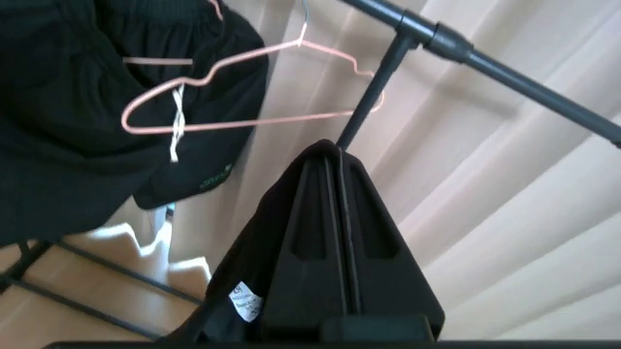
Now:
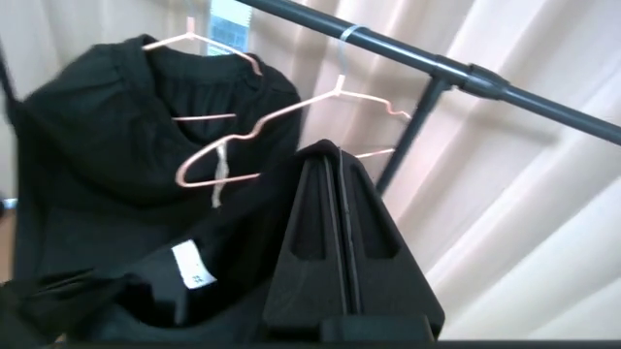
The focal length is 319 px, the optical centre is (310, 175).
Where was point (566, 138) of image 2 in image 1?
[526, 112]
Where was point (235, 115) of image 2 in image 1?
[192, 61]
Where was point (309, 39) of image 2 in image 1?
out of view
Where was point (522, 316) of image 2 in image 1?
[468, 282]
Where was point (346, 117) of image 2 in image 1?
[315, 77]
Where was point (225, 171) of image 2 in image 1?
[181, 120]
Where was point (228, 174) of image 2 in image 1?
[184, 124]
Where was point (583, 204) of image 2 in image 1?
[533, 178]
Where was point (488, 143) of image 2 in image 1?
[453, 114]
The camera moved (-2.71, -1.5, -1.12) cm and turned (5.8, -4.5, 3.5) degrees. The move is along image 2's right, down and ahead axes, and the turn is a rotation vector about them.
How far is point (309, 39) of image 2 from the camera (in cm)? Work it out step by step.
Same point in image 1: out of view, so can't triangulate
Depth: about 59.4 cm
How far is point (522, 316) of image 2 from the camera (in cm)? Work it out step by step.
Same point in image 1: (468, 282)
Lens distortion: small
Corrected for the turn = (468, 282) rotated by (-5.8, 4.5, -3.5) degrees = (516, 314)
Shift in x = 516 - 522 = -6 px, too small to triangulate
Depth: about 84.7 cm
